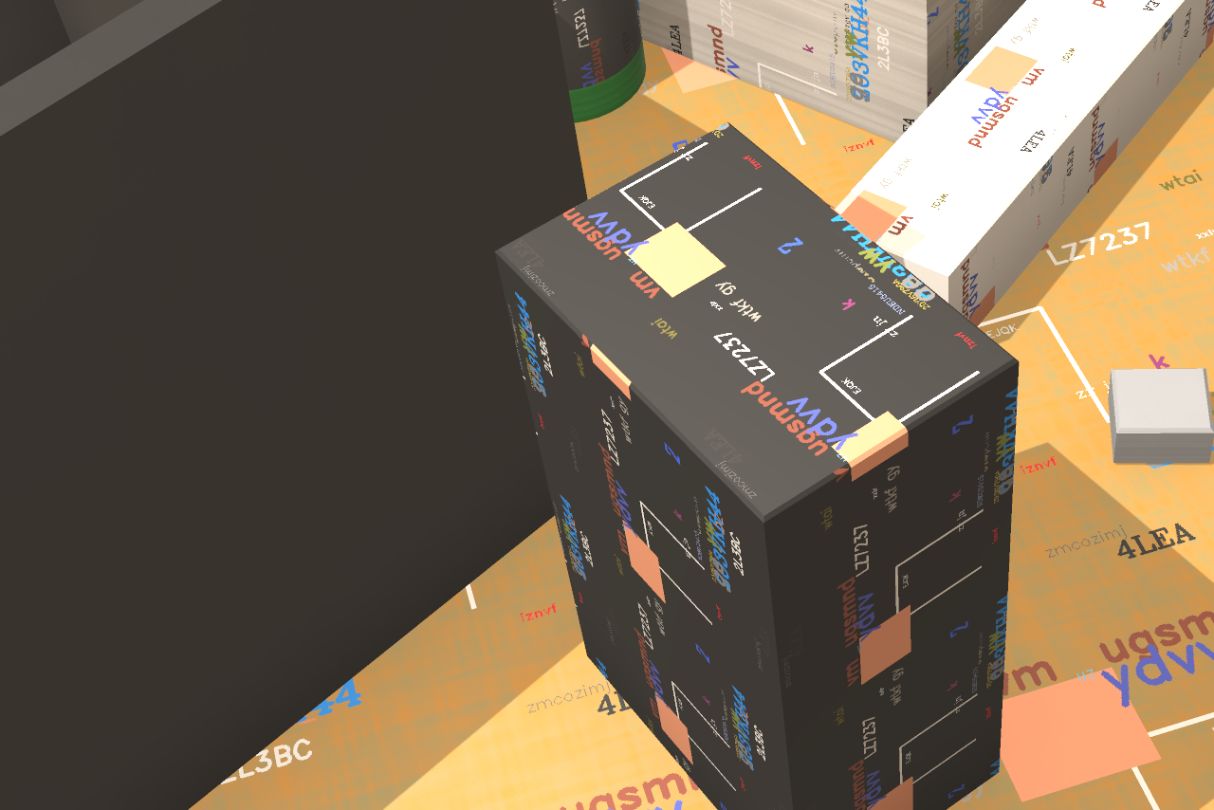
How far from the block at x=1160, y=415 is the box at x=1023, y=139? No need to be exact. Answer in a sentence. They're about 102 millimeters apart.
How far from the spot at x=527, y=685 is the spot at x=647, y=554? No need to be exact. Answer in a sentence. They're about 111 millimeters apart.
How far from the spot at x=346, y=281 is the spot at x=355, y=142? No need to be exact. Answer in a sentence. They're about 37 millimeters apart.
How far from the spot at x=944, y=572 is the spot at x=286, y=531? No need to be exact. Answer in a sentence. They're about 173 millimeters apart.
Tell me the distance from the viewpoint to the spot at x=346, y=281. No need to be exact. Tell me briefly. Roughly 476 millimeters.
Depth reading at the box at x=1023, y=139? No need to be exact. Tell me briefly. Depth: 616 millimeters.
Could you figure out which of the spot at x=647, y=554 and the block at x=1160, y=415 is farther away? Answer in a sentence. I think the block at x=1160, y=415.
